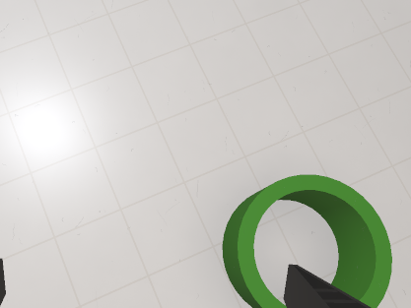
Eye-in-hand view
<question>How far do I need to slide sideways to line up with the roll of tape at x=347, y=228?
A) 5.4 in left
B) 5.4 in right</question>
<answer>B</answer>
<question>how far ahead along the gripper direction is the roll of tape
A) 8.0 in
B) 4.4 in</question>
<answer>B</answer>
